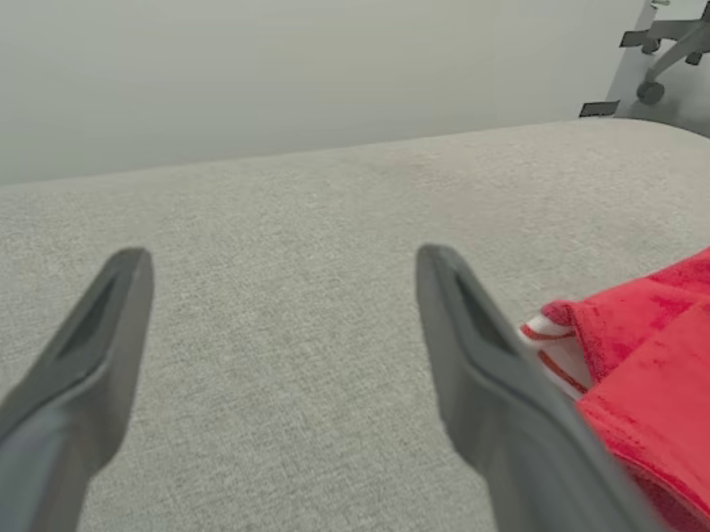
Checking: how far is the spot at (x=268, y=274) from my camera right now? I'd estimate 30.3 cm.
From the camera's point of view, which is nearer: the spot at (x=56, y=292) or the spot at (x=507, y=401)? Looks like the spot at (x=507, y=401).
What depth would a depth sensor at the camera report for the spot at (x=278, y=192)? It's 37.2 cm away.
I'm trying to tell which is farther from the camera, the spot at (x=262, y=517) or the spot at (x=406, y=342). The spot at (x=406, y=342) is farther.
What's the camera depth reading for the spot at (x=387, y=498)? Estimated at 21.9 cm.
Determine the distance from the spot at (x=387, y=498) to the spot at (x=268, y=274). Around 12.0 cm, point to point.
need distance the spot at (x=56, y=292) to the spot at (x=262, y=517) Looks like 13.2 cm.
